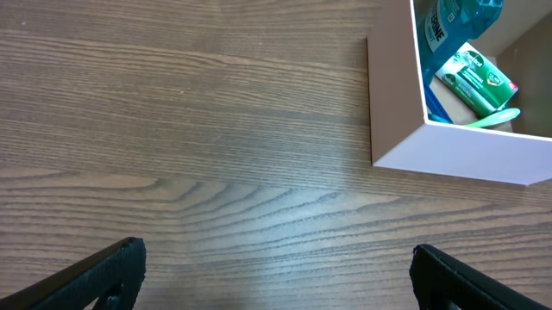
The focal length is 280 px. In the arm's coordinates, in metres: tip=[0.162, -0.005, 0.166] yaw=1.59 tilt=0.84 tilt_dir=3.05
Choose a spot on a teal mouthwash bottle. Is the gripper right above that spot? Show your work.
Teal mouthwash bottle: at (457, 20)
Going straight down, the gripper lands at: (253, 261)
Error right in the picture ≈ 0.166 m
Error up in the picture ≈ 0.195 m
Picture right, in the arm's axes = (cos(yaw), sin(yaw)) = (cos(1.59), sin(1.59)) = (-0.019, 1.000)
Picture up, in the arm's axes = (-sin(yaw), cos(yaw)) = (-1.000, -0.019)
Move = error right · picture right + error up · picture up = 0.166 · (-0.019, 1.000) + 0.195 · (-1.000, -0.019) = (-0.198, 0.162) m
Goal = tip + move = (0.162, -0.005) + (-0.198, 0.162) = (-0.036, 0.157) m
Distance to move = √((-0.198)² + 0.162²) = 0.256 m
Lined up (within 0.02 m)? 0.256 ≥ 0.02, so no
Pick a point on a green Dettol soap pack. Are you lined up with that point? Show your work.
Green Dettol soap pack: at (470, 74)
Going straight down, the gripper lands at: (253, 261)
Error right in the picture ≈ 0.249 m
Error up in the picture ≈ 0.208 m
Picture right, in the arm's axes = (cos(yaw), sin(yaw)) = (cos(1.59), sin(1.59)) = (-0.019, 1.000)
Picture up, in the arm's axes = (-sin(yaw), cos(yaw)) = (-1.000, -0.019)
Move = error right · picture right + error up · picture up = 0.249 · (-0.019, 1.000) + 0.208 · (-1.000, -0.019) = (-0.213, 0.245) m
Goal = tip + move = (0.162, -0.005) + (-0.213, 0.245) = (-0.051, 0.240) m
Distance to move = √((-0.213)² + 0.245²) = 0.325 m
Lined up (within 0.02 m)? 0.325 ≥ 0.02, so no
